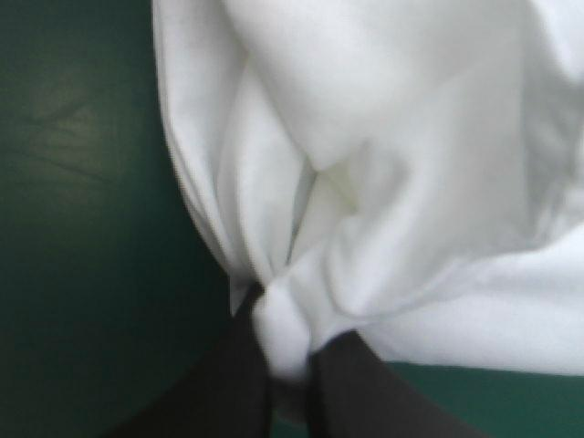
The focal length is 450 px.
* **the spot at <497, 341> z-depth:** 12.3 centimetres.
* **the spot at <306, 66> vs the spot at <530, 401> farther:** The spot at <530, 401>.
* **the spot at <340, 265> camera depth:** 9.7 centimetres.
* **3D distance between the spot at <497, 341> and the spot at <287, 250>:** 6.6 centimetres.
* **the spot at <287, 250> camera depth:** 10.2 centimetres.
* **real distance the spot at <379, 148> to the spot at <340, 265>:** 2.8 centimetres.
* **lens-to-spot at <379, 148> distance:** 10.2 centimetres.
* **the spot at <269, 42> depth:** 9.7 centimetres.
